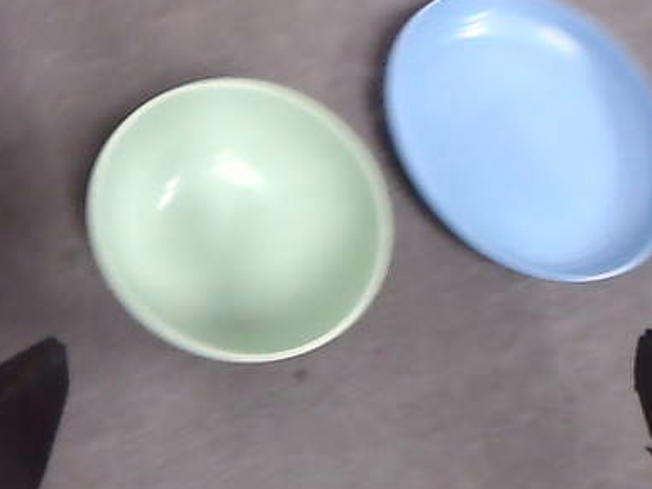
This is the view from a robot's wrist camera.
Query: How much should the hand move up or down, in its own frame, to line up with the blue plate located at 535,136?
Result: 7.9 centimeters down
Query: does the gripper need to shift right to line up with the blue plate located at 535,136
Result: Yes
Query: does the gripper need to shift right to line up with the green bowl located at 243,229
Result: No
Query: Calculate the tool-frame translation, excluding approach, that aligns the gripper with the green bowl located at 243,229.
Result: 5.8 centimeters to the left, 9.4 centimeters down
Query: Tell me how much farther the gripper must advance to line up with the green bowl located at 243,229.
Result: 25.3 centimeters
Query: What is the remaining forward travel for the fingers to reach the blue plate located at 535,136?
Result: 36.2 centimeters
